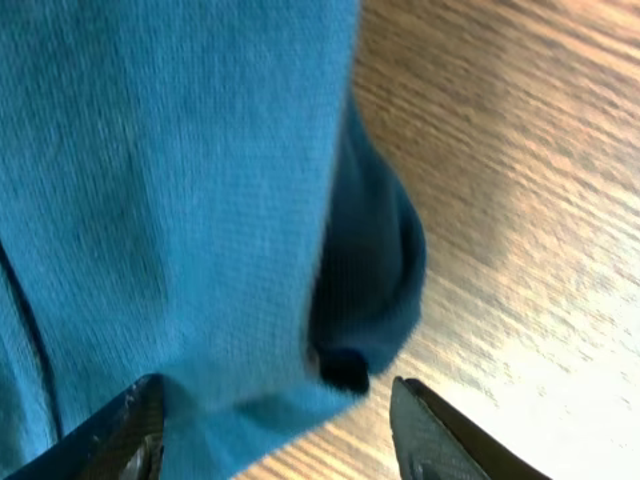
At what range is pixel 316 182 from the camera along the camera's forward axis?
10.5 cm

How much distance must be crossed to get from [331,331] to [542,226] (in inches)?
2.31

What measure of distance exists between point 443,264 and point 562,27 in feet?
0.19

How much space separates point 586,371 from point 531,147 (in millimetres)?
59

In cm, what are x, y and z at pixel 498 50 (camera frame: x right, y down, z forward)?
(4.0, -4.3, 10.0)

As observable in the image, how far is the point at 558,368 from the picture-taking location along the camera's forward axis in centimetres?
11.7

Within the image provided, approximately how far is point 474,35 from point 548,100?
0.02 m

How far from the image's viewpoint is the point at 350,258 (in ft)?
0.37

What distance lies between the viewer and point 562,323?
114 millimetres

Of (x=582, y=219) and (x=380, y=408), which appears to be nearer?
(x=582, y=219)

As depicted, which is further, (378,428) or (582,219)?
(378,428)

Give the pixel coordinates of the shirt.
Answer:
(131, 200)

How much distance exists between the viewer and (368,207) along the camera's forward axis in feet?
0.36

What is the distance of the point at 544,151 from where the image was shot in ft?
0.34

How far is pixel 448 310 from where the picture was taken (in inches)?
4.68

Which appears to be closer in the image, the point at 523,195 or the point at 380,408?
the point at 523,195

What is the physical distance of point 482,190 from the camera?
0.357 ft

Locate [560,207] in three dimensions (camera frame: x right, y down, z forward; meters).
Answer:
(0.057, -0.008, 0.106)
